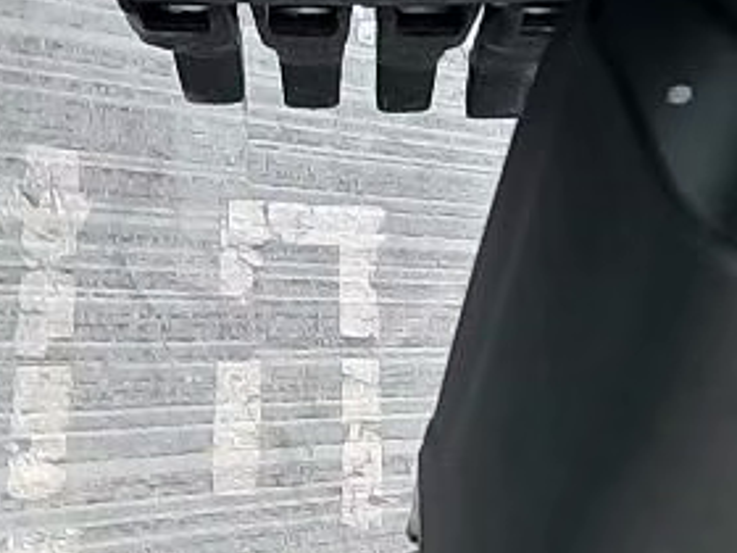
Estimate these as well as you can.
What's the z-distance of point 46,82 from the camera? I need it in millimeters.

About 635mm from the camera.

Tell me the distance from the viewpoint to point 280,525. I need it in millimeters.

I'd estimate 675mm.

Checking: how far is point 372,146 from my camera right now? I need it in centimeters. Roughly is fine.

Its depth is about 79cm.

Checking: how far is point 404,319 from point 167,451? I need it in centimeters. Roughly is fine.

My estimate is 26cm.

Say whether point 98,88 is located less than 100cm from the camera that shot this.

yes

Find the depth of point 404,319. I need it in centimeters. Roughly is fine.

Point 404,319 sits about 77cm away.

